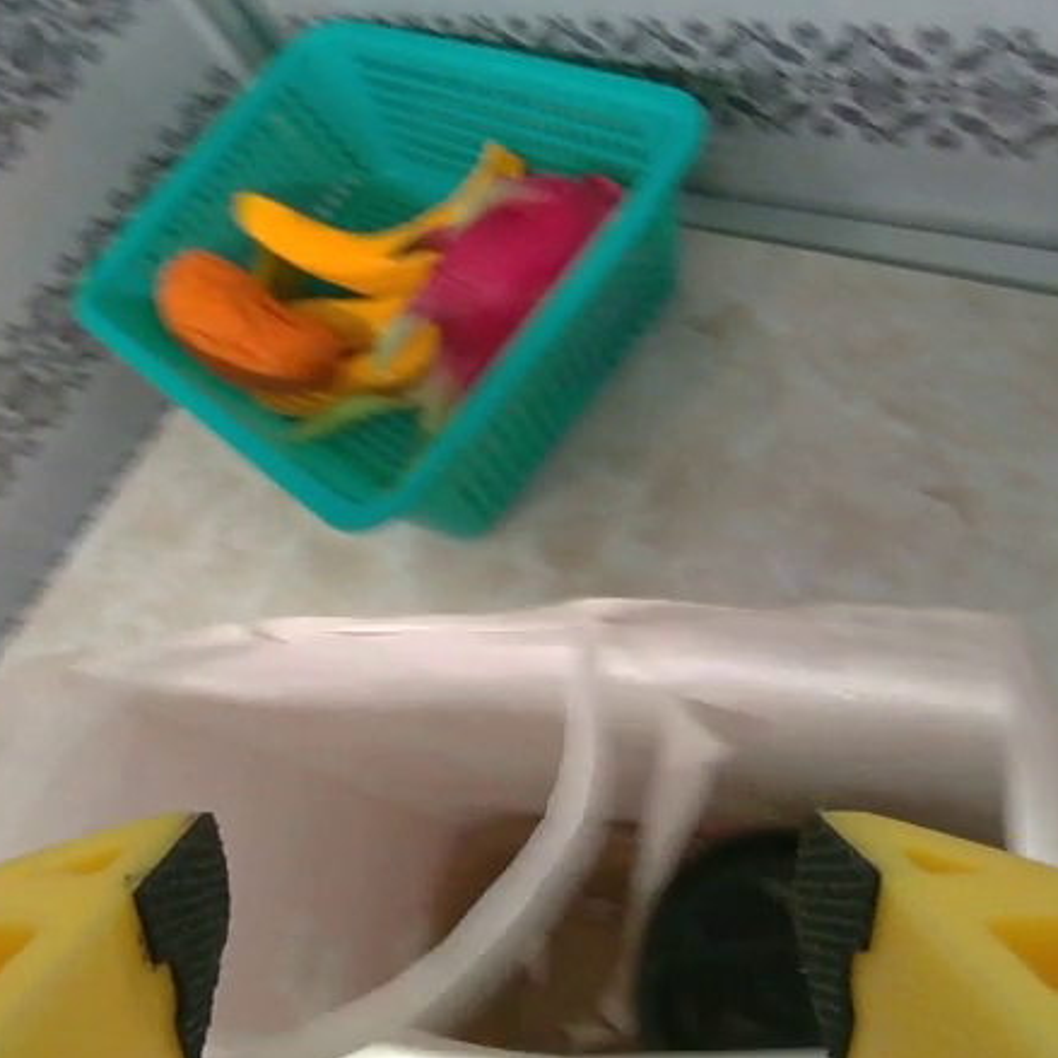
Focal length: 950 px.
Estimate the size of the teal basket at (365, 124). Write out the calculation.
True size ≈ 26.2 cm
Edge pixels: (247, 456), (556, 64)
Size in the image = √((556 − 247)² + (456 − 64)²) = 499 px
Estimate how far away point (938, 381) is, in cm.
43.8
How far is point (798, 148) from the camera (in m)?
0.505
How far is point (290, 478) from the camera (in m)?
0.444
